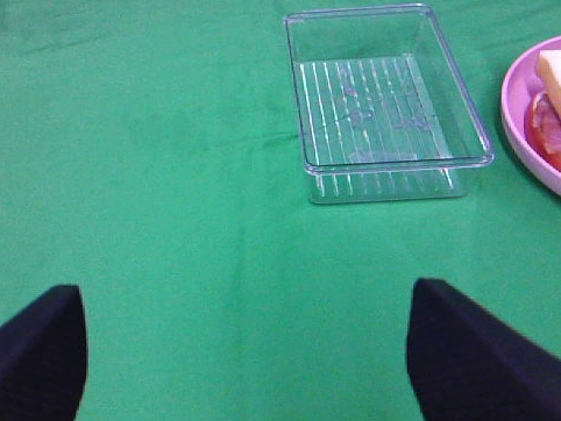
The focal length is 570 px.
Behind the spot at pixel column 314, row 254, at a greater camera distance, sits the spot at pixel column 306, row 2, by 18.9 centimetres.
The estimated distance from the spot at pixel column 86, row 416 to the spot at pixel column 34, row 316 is 28.2 centimetres.
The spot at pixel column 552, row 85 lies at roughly 46.7 centimetres from the camera.
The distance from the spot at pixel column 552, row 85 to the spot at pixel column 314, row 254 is 23.5 centimetres.
